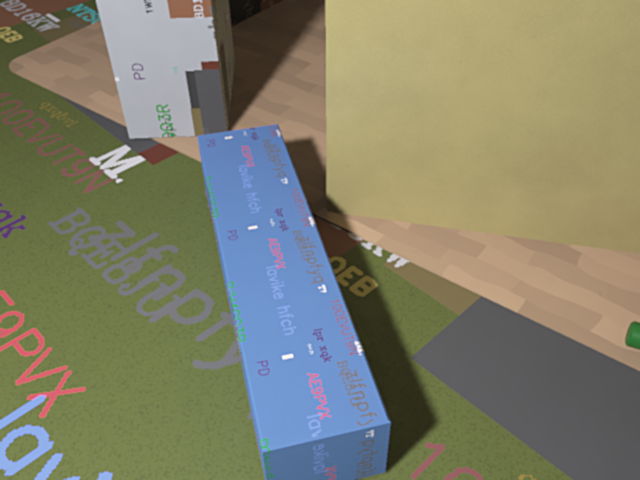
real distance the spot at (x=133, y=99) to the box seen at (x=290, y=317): 0.201 metres
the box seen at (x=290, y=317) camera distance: 0.256 metres
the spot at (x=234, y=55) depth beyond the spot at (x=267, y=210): 0.186 metres
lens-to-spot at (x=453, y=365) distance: 0.283 metres
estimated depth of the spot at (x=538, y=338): 0.293 metres
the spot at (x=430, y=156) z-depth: 0.318 metres
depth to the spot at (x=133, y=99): 0.391 metres
